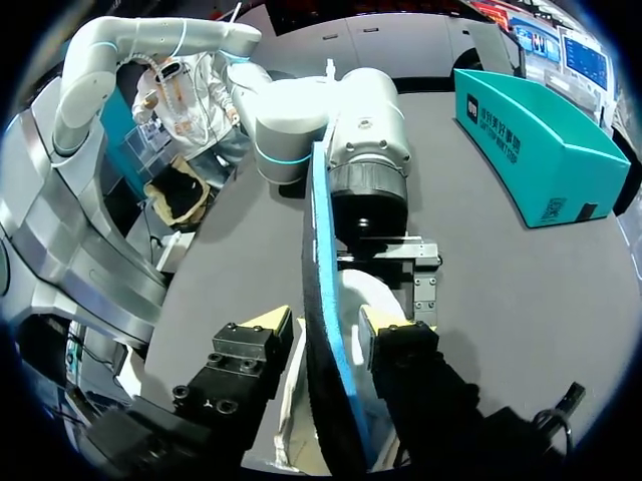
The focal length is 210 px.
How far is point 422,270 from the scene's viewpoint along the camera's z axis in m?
0.170

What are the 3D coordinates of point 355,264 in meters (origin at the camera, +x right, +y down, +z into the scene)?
(0.027, 0.030, 0.193)

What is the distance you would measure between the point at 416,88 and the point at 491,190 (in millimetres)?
2322

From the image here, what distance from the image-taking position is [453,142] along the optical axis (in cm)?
36.0

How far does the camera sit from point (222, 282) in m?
0.303

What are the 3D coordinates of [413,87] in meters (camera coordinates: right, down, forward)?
(0.983, -1.601, 1.834)

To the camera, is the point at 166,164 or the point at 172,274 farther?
the point at 166,164

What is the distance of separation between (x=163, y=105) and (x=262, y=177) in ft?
3.144

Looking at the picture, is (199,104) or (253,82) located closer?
(253,82)

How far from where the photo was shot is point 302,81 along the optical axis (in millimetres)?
251

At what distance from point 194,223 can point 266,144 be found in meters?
1.710

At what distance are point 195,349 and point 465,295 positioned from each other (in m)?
0.363

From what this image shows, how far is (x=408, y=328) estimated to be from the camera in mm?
81

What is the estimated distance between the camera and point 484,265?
0.200 m

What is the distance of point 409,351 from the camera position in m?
0.069

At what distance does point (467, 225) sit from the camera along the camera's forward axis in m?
0.240

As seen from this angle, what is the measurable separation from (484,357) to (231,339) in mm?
223

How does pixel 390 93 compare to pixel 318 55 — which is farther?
pixel 318 55

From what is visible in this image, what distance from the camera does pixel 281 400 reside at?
0.172 metres

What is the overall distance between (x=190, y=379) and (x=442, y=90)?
2813 mm

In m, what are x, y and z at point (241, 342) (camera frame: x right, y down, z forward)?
(-0.035, 0.046, 0.074)

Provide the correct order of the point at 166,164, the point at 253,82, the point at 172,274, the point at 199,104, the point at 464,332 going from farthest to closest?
the point at 166,164, the point at 199,104, the point at 172,274, the point at 253,82, the point at 464,332

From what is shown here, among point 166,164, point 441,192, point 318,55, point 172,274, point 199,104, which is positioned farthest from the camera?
point 318,55
